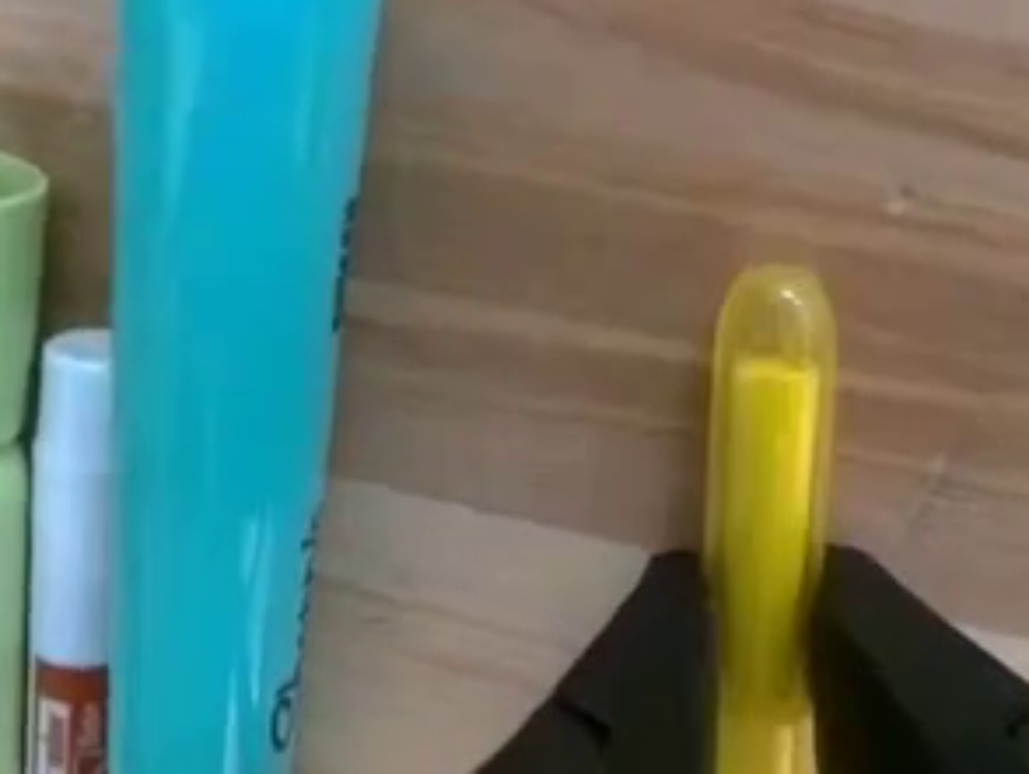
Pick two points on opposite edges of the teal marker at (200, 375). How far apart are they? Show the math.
Physical span ≈ 1.7 cm
Opposite edges: (115, 373), (335, 380)
Span in the image = sqrt((335 - 115)^2 + (380 - 373)^2) = 220 px
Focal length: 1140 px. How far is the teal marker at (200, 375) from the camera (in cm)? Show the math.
Depth = focal length * physical span / span in the image = 1140 * 1.7 / 220 = 8.8 cm
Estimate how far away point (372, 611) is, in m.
0.116
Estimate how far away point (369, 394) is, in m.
0.106
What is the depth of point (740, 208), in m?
0.098
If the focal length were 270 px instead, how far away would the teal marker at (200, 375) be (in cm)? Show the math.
Depth = focal length * physical span / span in the image = 270 * 1.7 / 220 = 2.1 cm
